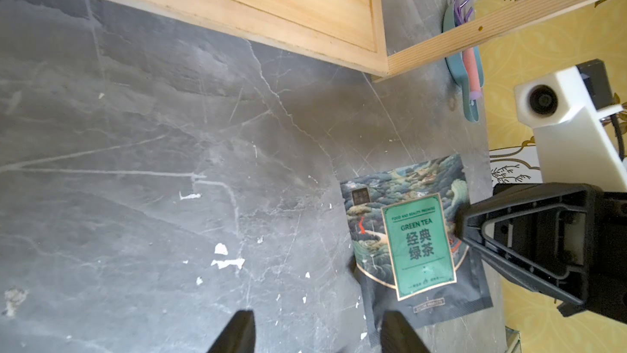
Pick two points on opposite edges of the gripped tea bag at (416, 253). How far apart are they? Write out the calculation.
True size: about 8.8 cm
Opposite edges: (398, 168), (431, 324)
Apparent size = sqrt((431 - 398)^2 + (324 - 168)^2) = 159 px
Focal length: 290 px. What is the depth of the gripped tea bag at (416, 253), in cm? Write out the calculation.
Distance = focal length * true size / apparent size = 290 * 8.8 / 159 = 16.1 cm
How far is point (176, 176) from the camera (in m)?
0.18
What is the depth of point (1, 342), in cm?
12.3
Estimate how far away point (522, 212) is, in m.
0.17
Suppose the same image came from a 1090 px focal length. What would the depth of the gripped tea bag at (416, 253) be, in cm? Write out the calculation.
Distance = focal length * true size / apparent size = 1090 * 8.8 / 159 = 60.3 cm
